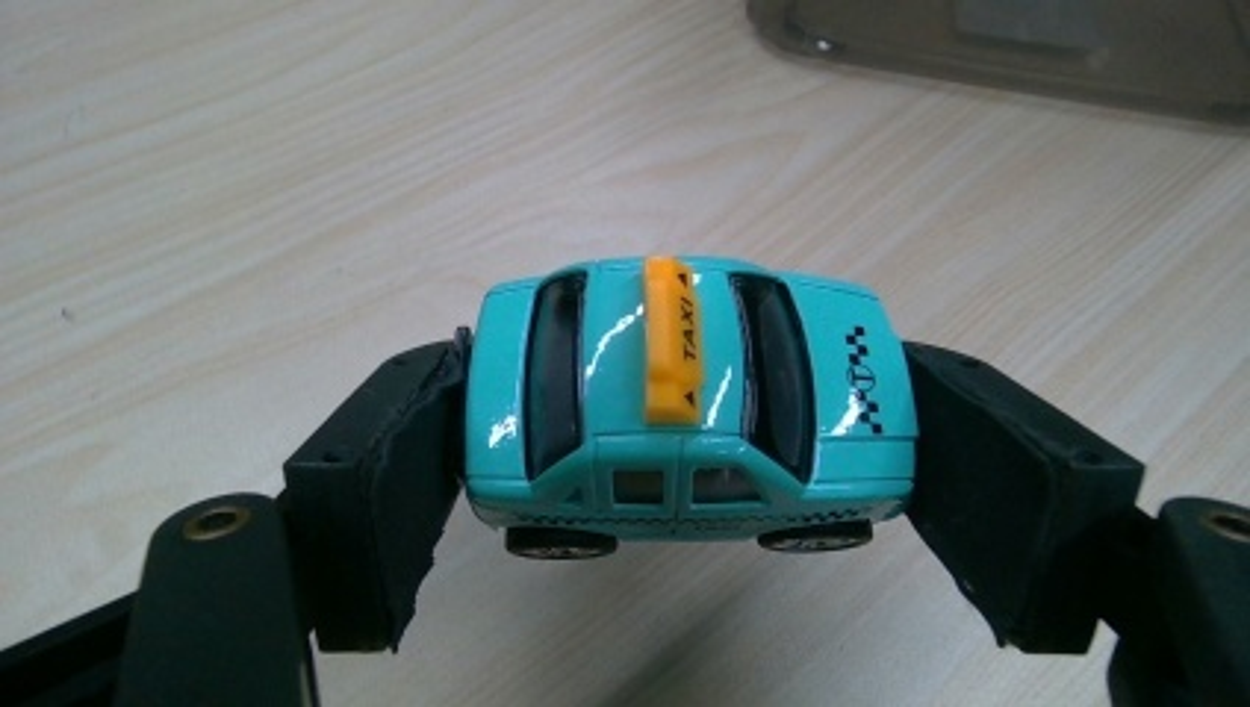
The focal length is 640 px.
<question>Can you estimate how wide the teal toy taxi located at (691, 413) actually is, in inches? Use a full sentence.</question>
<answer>In reality, the teal toy taxi located at (691, 413) is 1.3 inches wide.</answer>
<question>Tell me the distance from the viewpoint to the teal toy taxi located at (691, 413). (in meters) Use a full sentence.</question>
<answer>The teal toy taxi located at (691, 413) lies at roughly 0.068 meters from the camera.</answer>
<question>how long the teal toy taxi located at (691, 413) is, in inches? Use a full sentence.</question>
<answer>The actual length of the teal toy taxi located at (691, 413) is close to 2.2 inches.</answer>
